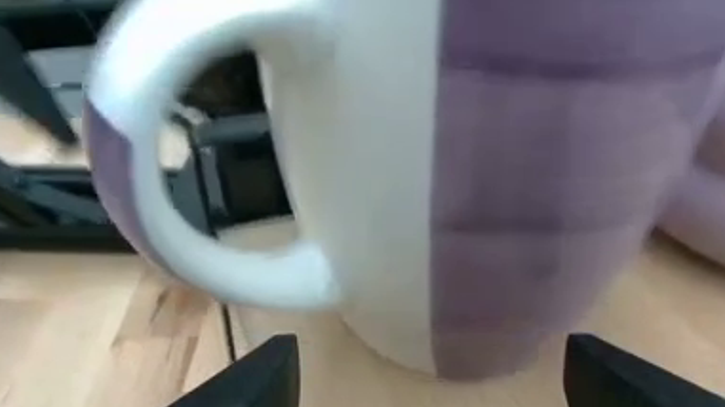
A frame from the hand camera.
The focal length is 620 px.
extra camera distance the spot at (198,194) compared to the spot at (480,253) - 12.1 inches
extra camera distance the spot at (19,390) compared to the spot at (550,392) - 7.0 inches
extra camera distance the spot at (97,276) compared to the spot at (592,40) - 12.2 inches
